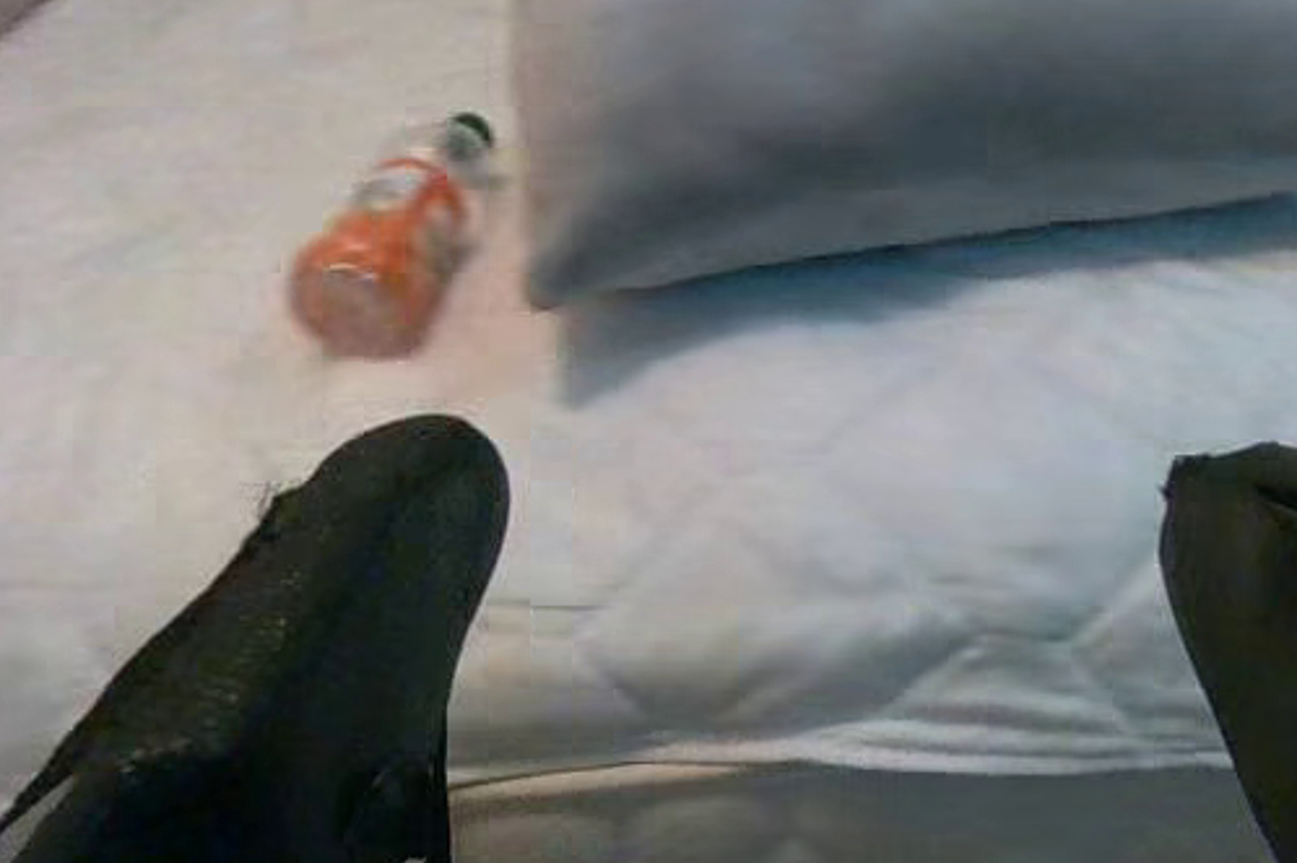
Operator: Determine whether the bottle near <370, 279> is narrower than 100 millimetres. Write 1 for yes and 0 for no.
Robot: 1
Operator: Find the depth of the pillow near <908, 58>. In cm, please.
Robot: The camera is separated from the pillow near <908, 58> by 39.7 centimetres.
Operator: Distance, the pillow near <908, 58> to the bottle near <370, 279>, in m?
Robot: Going straight from the pillow near <908, 58> to the bottle near <370, 279> covers 0.238 metres.
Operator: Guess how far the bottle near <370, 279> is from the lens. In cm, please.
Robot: In this image, the depth of the bottle near <370, 279> is roughly 45.3 centimetres.
